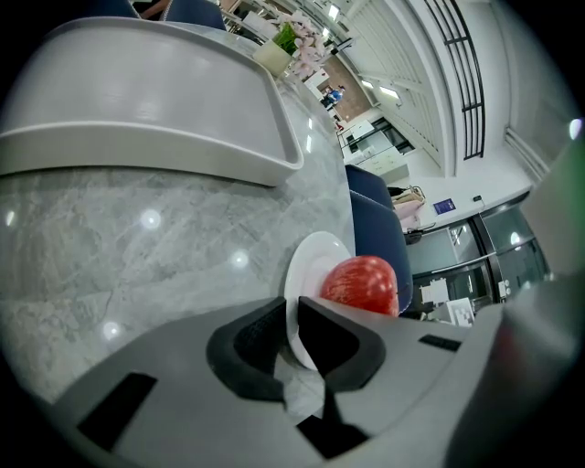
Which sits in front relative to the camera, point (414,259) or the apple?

The apple

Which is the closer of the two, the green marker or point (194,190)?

I can't spot any green marker.

